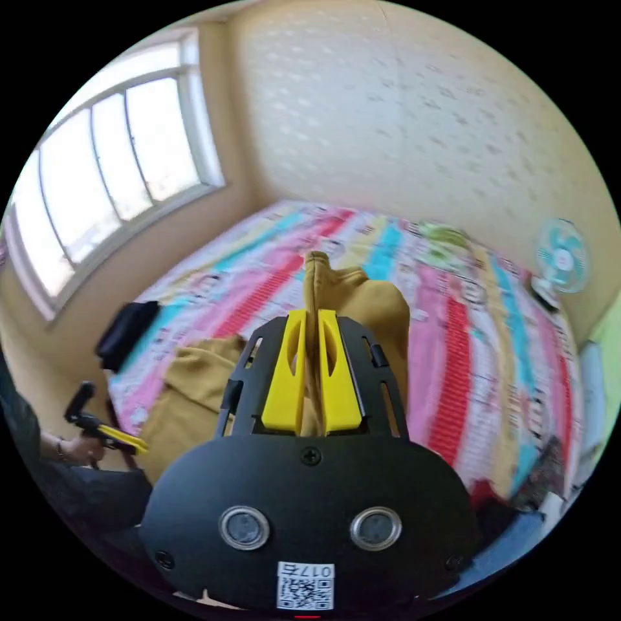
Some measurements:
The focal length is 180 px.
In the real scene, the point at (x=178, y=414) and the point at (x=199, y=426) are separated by 4 inches, point to point.
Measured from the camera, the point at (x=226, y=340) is 21 inches away.
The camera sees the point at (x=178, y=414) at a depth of 16 inches.
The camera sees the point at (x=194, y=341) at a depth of 22 inches.
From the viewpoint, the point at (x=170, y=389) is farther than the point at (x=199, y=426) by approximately 3 inches.
